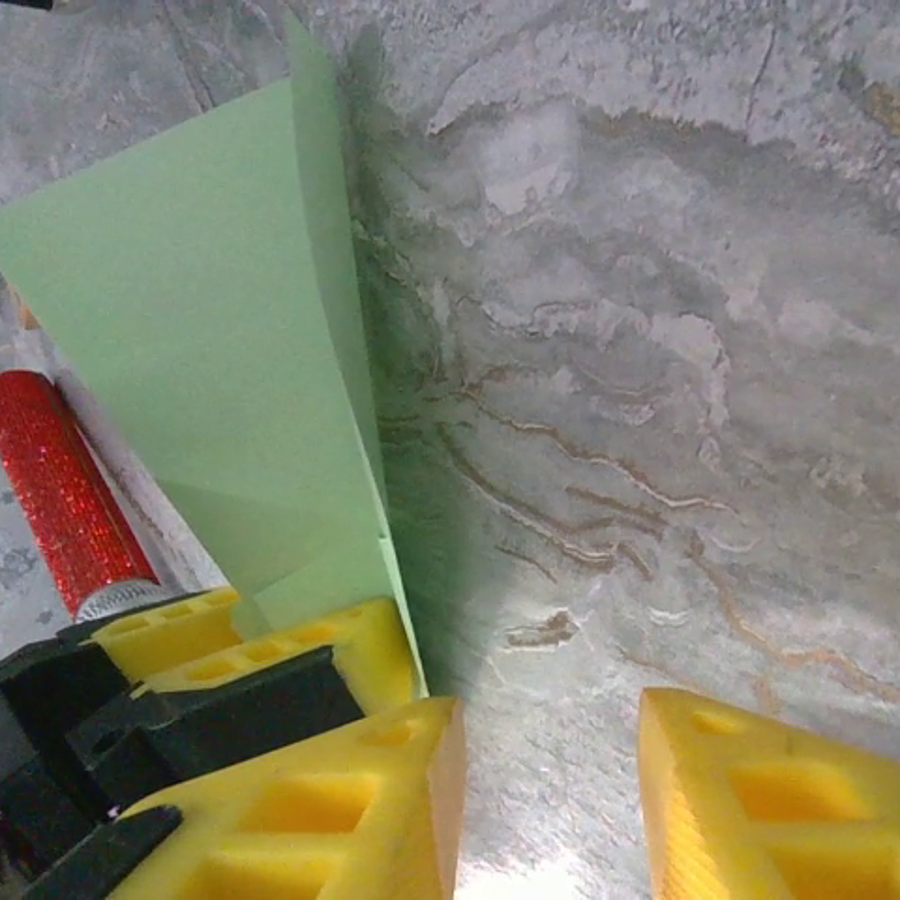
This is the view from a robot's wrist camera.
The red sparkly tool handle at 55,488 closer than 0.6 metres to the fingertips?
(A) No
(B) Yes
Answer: B
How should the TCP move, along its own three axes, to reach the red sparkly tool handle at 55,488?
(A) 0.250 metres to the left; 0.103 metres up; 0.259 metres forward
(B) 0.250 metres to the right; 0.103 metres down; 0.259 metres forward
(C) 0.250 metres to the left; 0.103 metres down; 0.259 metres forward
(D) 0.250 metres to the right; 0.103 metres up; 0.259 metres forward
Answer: C
